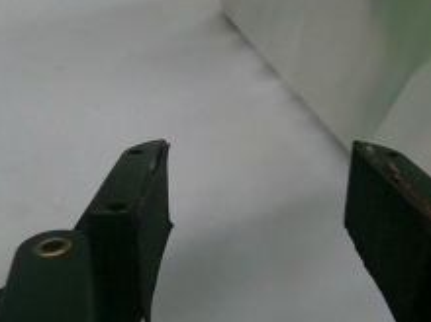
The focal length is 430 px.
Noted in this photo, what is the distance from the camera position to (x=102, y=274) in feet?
0.242

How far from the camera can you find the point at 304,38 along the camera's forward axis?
181mm

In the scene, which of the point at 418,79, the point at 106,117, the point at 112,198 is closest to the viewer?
the point at 112,198

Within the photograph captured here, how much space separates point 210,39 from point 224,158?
80 mm

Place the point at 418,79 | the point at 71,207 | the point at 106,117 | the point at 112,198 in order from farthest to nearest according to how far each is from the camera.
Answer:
the point at 106,117, the point at 71,207, the point at 418,79, the point at 112,198

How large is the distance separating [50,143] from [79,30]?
7.7 centimetres

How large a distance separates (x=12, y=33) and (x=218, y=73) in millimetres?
112

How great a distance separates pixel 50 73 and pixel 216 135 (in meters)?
0.090

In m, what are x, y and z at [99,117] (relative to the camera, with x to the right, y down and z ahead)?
(-0.053, -0.020, 0.194)

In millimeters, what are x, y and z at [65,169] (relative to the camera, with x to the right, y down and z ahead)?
(-62, 3, 177)

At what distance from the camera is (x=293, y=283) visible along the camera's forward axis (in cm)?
15.5

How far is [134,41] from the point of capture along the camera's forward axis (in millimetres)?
225

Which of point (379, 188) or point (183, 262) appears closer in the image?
point (379, 188)

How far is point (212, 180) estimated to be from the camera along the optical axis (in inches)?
7.03

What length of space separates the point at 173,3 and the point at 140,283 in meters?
0.208

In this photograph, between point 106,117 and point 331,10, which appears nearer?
point 331,10

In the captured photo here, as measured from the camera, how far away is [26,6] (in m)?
0.237

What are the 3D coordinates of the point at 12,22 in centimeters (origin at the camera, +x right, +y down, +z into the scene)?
(-11.1, -7.6, 22.8)

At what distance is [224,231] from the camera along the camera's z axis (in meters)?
0.165

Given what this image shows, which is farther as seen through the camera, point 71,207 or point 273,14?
point 273,14

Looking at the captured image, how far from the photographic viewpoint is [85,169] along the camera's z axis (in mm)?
178

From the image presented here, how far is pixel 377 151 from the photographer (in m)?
0.097

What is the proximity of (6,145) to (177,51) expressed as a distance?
3.77 inches
